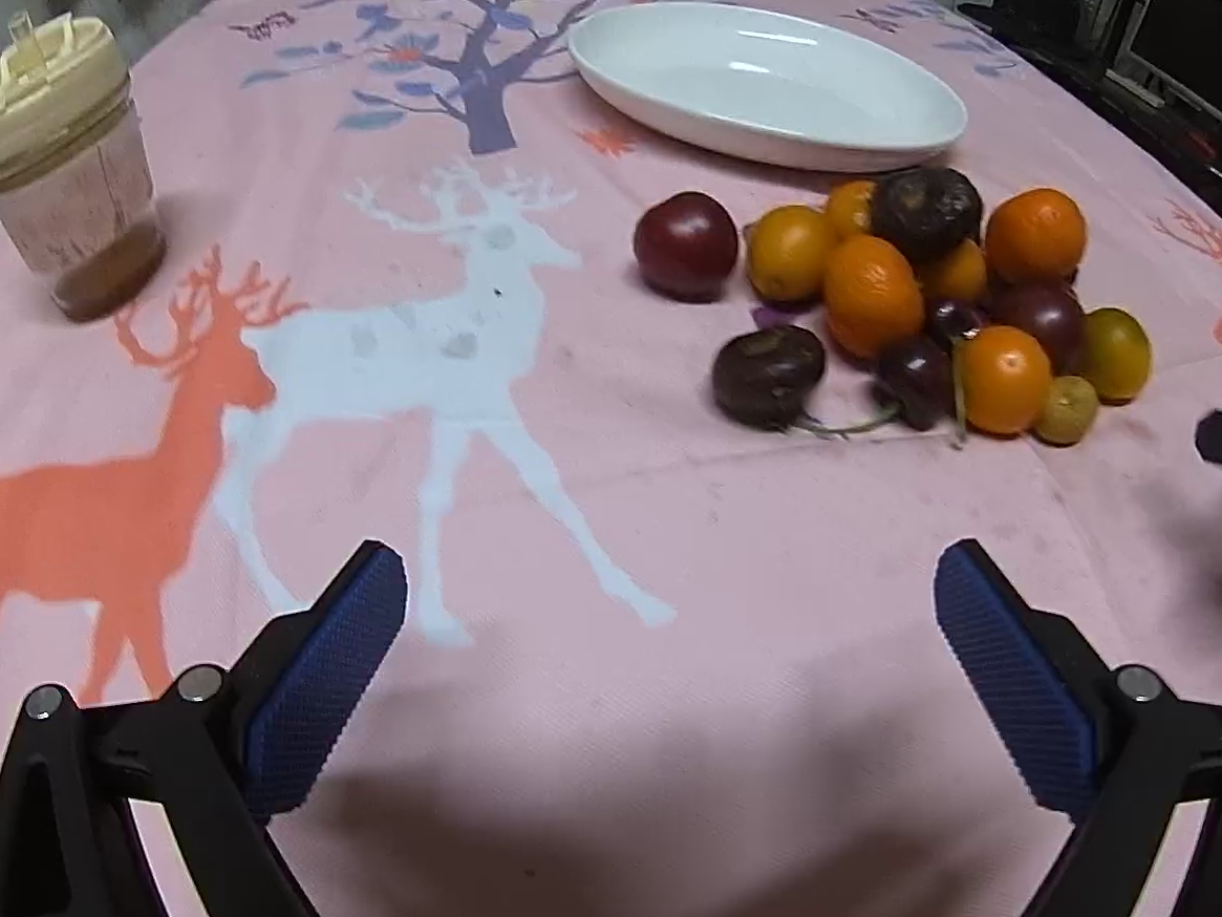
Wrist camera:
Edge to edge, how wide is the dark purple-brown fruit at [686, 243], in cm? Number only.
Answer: 3.9
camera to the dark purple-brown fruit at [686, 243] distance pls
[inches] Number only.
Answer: 9.0
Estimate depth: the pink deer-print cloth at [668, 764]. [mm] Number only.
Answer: 129
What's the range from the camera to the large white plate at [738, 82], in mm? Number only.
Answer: 401
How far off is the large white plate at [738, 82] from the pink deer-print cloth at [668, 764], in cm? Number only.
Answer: 39.5
